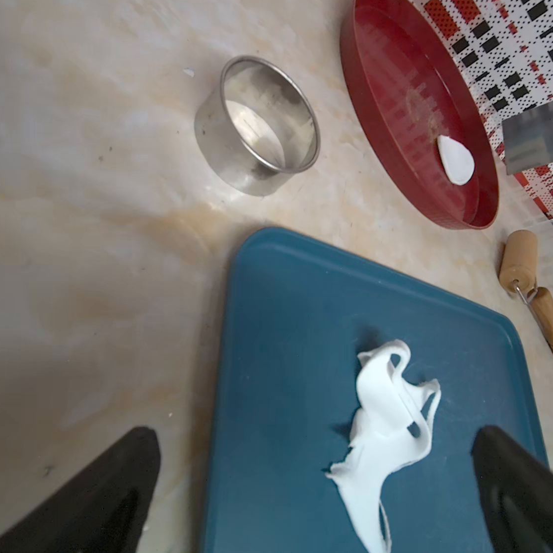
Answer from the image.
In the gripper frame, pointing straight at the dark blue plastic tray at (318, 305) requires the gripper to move down.
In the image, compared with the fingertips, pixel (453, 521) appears lower.
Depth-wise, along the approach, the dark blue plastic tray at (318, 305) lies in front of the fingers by 0.12 m.
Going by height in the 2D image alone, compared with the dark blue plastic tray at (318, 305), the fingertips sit lower.
